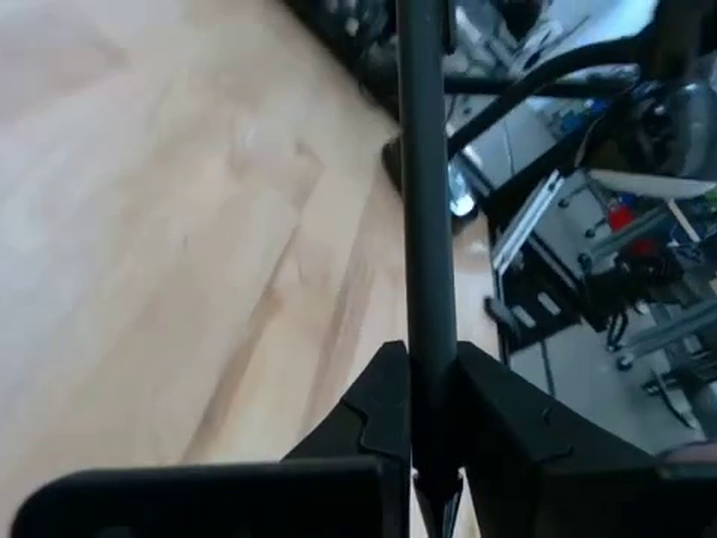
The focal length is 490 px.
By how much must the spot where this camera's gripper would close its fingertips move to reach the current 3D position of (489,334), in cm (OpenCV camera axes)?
(10.9, 4.2, 34.8)

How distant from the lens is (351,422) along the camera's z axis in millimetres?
69

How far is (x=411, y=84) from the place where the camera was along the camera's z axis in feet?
0.34

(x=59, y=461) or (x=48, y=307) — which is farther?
(x=48, y=307)

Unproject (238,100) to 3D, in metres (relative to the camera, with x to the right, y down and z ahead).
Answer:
(-0.089, -0.126, 0.368)

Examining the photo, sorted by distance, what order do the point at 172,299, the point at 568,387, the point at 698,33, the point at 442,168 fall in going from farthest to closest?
the point at 568,387 → the point at 698,33 → the point at 172,299 → the point at 442,168

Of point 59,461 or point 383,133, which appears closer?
point 59,461

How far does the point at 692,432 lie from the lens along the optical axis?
339.1cm

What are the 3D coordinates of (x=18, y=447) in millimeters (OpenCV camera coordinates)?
(-111, 58, 162)

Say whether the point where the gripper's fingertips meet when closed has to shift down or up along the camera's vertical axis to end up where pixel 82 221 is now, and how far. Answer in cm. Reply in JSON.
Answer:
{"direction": "up", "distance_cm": 4.1}

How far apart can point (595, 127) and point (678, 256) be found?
332 millimetres

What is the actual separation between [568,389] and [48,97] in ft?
9.27

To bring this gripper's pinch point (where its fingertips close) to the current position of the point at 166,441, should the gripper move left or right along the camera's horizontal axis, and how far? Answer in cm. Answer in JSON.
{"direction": "left", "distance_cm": 9.3}

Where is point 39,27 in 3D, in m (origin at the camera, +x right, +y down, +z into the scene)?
(-0.171, -0.130, 0.269)

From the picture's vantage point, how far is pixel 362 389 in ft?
0.26

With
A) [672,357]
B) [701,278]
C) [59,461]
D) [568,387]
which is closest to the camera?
[59,461]

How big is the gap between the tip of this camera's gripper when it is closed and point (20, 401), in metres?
0.15

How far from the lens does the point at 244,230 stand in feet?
0.97

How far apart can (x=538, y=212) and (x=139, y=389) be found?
0.51m

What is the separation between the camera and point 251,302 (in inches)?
10.53

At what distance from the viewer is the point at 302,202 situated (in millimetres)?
354

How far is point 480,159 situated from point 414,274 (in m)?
0.63

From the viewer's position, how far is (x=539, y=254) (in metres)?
0.66

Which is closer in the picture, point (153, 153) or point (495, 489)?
point (495, 489)

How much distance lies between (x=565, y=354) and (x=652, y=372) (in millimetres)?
1250

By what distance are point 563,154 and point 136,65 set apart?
46.9 cm

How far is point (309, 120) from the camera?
0.43m
